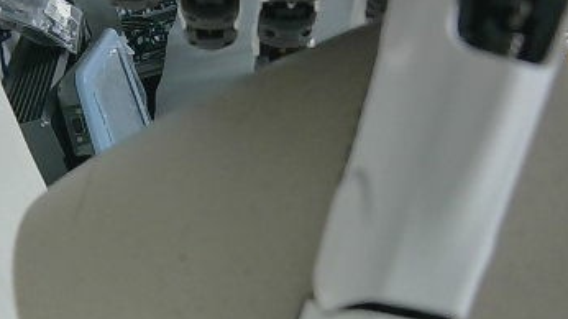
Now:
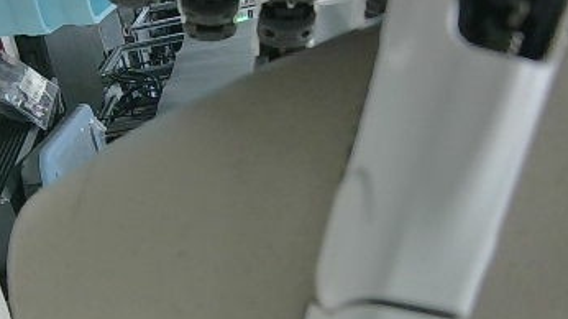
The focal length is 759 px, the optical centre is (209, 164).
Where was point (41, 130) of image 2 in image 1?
[72, 54]
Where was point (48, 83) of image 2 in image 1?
[72, 7]
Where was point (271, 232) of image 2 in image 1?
moved
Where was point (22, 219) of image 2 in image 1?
moved
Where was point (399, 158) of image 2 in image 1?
moved
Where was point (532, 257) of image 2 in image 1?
moved
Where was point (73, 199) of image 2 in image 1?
moved
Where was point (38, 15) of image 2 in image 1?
out of view
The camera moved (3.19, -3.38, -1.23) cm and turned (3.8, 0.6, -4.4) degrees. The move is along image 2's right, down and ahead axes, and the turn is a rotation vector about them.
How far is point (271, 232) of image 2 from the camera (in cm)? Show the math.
In image 1: it moved, so can't triangulate
Depth ≈ 11.1 cm
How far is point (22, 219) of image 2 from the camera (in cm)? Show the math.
In image 1: it moved, so can't triangulate
Depth ≈ 13.3 cm
